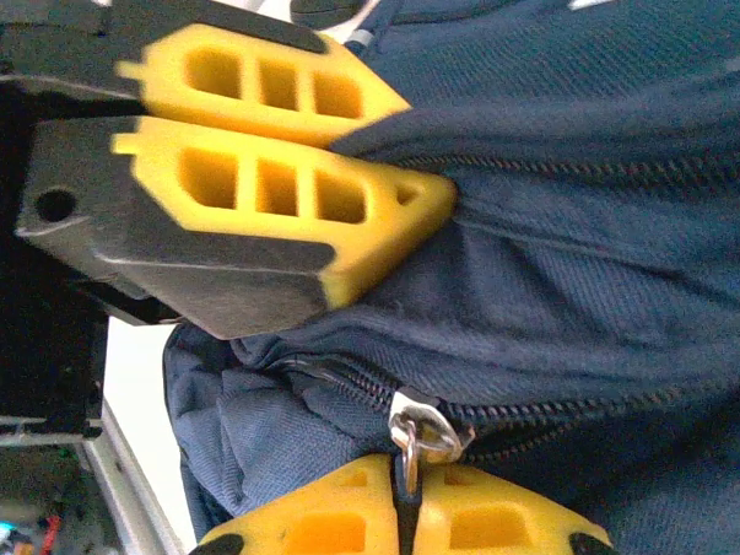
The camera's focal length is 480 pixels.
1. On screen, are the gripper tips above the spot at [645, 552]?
yes
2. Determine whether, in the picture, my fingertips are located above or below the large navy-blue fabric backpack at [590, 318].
below
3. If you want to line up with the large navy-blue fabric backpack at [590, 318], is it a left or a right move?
right
